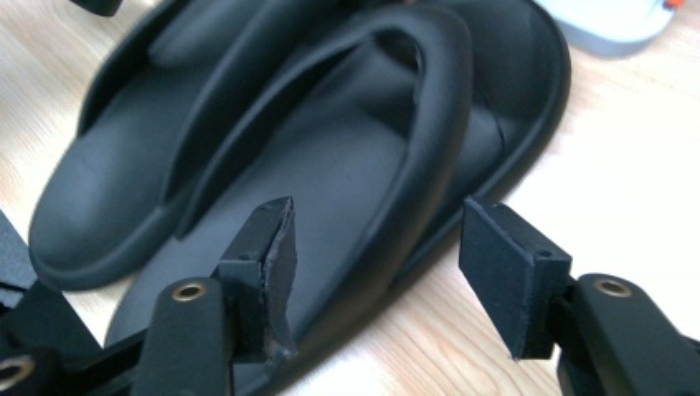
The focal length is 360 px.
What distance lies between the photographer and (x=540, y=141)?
0.597 ft

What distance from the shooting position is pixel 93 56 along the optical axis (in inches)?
10.41

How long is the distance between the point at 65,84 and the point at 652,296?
0.376 meters

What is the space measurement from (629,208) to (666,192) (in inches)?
0.73

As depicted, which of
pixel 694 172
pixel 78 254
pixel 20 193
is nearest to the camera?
pixel 694 172

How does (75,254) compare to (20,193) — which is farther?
(20,193)

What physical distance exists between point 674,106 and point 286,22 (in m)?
0.202

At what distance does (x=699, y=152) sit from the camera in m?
0.172

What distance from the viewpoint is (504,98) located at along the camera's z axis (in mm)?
191

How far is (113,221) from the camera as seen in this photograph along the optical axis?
192mm

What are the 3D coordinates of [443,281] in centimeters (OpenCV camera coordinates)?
(4.5, 4.0, 17.1)

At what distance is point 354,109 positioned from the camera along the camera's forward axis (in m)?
0.203

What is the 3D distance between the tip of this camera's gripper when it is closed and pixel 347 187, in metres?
0.079

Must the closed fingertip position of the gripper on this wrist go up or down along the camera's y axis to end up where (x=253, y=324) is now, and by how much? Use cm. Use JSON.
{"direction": "down", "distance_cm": 1.9}

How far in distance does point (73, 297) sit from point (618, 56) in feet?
1.088

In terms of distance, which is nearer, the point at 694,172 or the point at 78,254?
the point at 694,172

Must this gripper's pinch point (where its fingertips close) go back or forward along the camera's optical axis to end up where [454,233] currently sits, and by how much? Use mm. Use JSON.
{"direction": "forward", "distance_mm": 59}

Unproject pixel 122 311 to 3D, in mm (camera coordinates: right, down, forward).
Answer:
(-121, 61, 190)

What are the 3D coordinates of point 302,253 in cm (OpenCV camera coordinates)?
(-2.3, 2.8, 18.2)

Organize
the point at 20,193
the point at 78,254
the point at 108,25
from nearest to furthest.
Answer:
the point at 78,254 → the point at 20,193 → the point at 108,25

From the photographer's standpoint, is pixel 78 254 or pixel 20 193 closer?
pixel 78 254

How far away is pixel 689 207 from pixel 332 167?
0.170 meters

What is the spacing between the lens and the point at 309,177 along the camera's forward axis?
0.196m

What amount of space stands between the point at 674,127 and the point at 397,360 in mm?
178

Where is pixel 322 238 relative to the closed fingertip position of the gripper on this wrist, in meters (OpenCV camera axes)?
(-0.022, 0.014, 0.071)

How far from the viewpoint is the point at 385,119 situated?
0.198 m

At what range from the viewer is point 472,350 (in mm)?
159
